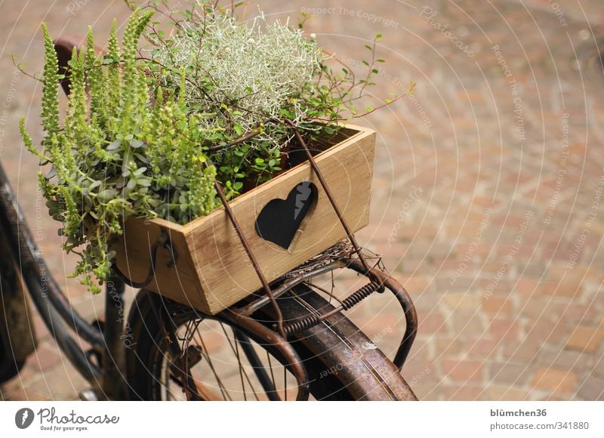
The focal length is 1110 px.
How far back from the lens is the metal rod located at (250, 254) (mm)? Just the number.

1300

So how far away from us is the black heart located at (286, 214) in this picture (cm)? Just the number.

137.7

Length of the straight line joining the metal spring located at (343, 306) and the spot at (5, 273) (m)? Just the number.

0.796

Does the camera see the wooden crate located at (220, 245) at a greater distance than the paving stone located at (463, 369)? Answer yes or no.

no

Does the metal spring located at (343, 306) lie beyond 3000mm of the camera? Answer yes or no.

no

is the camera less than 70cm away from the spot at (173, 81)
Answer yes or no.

no

